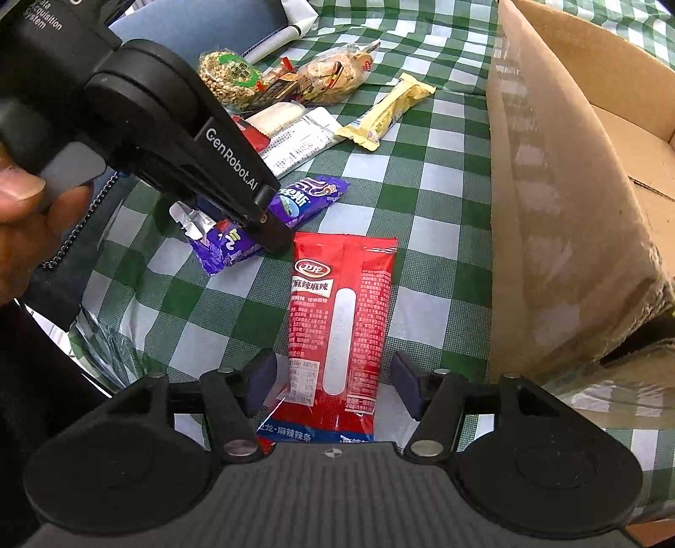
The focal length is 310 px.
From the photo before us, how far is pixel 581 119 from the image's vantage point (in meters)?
0.07

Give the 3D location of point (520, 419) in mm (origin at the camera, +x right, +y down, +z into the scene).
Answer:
(44, 32, 60)

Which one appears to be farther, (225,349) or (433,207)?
(433,207)

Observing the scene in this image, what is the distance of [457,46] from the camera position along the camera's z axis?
1.138ft

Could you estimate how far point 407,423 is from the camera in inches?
5.91

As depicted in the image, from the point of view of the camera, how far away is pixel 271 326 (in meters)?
0.18

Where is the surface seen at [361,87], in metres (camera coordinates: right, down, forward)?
(0.030, -0.224, 0.311)

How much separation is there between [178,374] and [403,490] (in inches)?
6.73

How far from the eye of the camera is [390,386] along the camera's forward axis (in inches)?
6.33

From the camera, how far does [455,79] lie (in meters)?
0.30

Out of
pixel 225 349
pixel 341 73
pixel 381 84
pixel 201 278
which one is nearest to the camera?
pixel 225 349

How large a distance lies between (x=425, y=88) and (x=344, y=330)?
257 mm

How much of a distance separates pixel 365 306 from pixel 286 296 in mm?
53

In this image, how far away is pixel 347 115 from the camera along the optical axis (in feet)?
0.93

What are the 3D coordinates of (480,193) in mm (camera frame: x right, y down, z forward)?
(112, -69, 218)

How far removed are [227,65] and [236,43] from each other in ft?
0.32

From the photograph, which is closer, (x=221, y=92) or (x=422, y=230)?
(x=422, y=230)

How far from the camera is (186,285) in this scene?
8.04 inches

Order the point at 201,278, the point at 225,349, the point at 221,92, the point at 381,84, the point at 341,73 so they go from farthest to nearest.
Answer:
the point at 381,84
the point at 221,92
the point at 341,73
the point at 201,278
the point at 225,349

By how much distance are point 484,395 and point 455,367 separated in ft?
0.28

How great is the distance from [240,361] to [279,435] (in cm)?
5.2

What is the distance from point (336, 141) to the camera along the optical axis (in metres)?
0.26

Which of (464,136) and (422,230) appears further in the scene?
(464,136)
